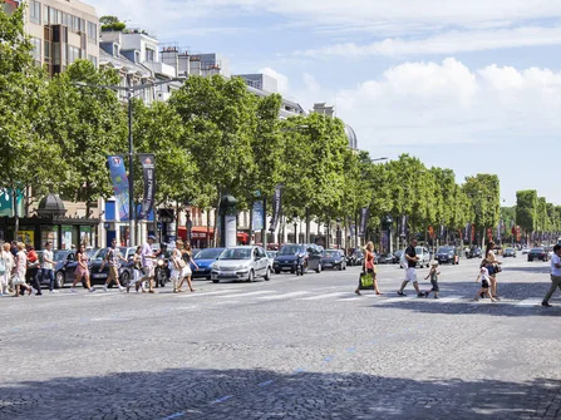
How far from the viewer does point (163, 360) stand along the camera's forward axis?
13.4m

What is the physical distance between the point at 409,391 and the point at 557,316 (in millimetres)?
13255

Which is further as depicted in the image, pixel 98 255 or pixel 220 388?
pixel 98 255

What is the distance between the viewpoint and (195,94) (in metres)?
65.4

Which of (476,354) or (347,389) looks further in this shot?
(476,354)

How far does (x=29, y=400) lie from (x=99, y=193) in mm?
51146

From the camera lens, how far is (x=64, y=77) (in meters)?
59.9

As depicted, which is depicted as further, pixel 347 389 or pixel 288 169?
pixel 288 169

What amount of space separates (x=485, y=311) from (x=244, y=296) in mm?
8575

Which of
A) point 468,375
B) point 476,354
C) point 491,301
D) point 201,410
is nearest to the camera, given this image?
point 201,410

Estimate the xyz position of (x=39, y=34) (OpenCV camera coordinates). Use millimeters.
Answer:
(-17612, -12844, 72886)

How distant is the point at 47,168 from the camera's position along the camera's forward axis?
53.2 meters

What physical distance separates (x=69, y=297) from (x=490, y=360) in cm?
1905

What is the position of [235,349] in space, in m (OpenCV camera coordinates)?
(-0.68, 2.08, 14.93)

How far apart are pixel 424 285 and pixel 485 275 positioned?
10766 mm

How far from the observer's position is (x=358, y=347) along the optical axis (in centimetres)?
1542

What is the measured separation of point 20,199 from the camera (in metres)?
64.1

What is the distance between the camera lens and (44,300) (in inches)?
1141

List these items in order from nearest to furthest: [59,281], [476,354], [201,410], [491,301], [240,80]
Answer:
[201,410]
[476,354]
[491,301]
[59,281]
[240,80]

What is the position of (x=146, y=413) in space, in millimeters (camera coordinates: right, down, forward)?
(-1251, 1894, 9285)

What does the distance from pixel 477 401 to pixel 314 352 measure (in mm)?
4556

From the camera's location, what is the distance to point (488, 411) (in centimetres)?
972

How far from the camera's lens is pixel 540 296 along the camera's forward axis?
107ft
